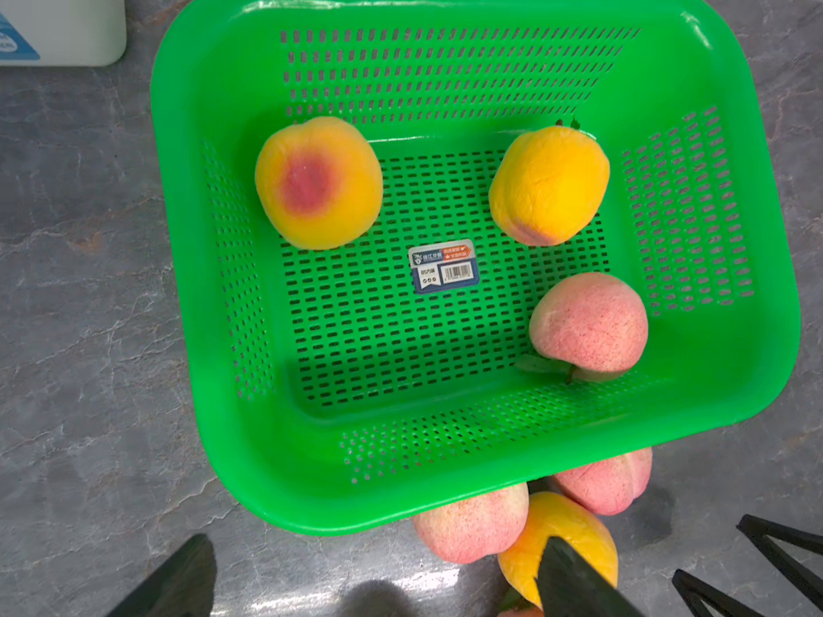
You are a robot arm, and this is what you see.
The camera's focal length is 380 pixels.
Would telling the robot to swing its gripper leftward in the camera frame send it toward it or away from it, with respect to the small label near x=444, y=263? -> away from it
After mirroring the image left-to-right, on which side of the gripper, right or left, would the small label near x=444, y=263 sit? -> left
